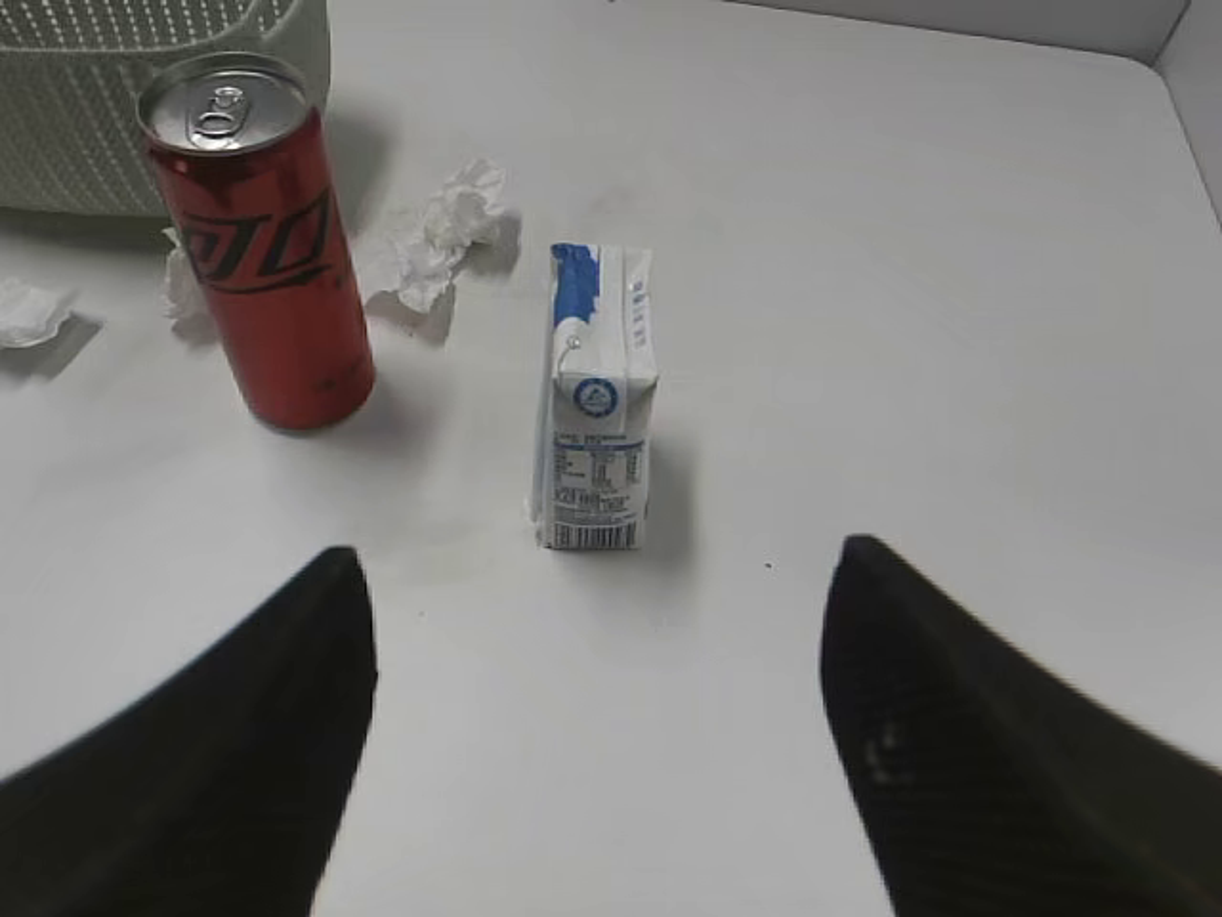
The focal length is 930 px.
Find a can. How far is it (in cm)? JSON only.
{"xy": [231, 125], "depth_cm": 28.7}
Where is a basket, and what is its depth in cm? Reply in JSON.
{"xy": [79, 58], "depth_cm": 36.0}
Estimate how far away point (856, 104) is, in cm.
55.6
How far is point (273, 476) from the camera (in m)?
0.371
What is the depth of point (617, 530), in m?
0.345
